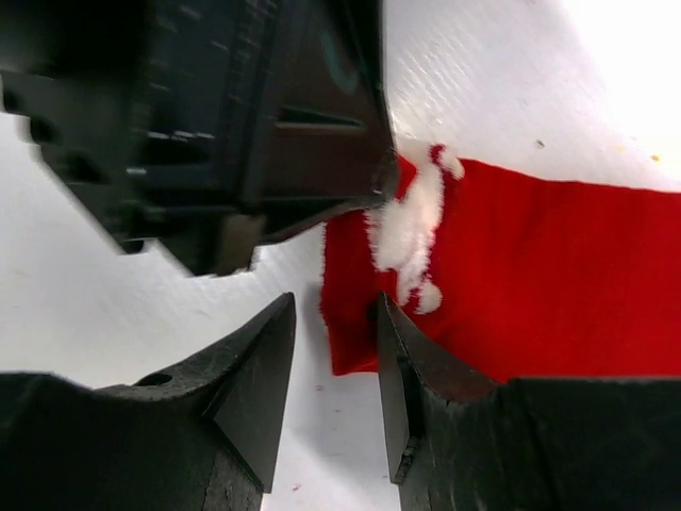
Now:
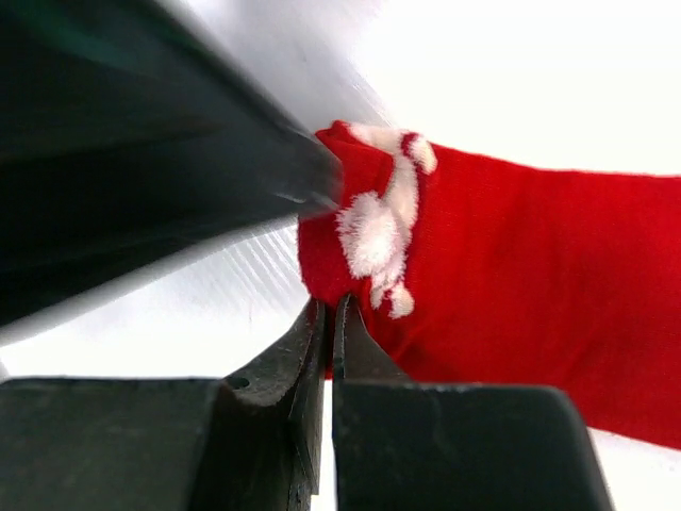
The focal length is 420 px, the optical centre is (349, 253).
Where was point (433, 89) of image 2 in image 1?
[472, 121]
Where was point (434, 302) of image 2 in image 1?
[471, 309]
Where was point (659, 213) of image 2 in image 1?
[647, 235]
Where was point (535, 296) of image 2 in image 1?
[554, 303]
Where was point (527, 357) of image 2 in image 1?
[547, 357]
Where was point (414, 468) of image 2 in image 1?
on the gripper
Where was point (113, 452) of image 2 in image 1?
on the gripper
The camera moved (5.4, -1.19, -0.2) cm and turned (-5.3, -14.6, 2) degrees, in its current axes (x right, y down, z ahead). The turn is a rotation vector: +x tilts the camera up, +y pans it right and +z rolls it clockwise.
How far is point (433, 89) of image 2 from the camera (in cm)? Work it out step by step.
In image 1: (472, 121)
Lens distortion: small
Corrected for the turn = (472, 121) rotated by (5.3, 14.6, -2) degrees = (602, 51)
Disparity in x = 602 - 433 = 169 px
Pixels from centre = 602 - 349 = 253 px
Depth = (focal length * move right - pixels from centre * move ahead) / disparity = (420 * 5.4 - 253 * (-0.2)) / 169 = (2268 - (-50.6)) / 169 = 2318.6 / 169 = 13.7 cm
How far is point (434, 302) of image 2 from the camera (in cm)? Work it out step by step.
In image 1: (471, 309)
Lens distortion: small
Corrected for the turn = (471, 309) rotated by (5.3, 14.6, -2) degrees = (599, 267)
Disparity in x = 599 - 434 = 165 px
Pixels from centre = 599 - 349 = 250 px
Depth = (focal length * move right - pixels from centre * move ahead) / disparity = (420 * 5.4 - 250 * (-0.2)) / 165 = (2268 - (-50)) / 165 = 2318 / 165 = 14.0 cm
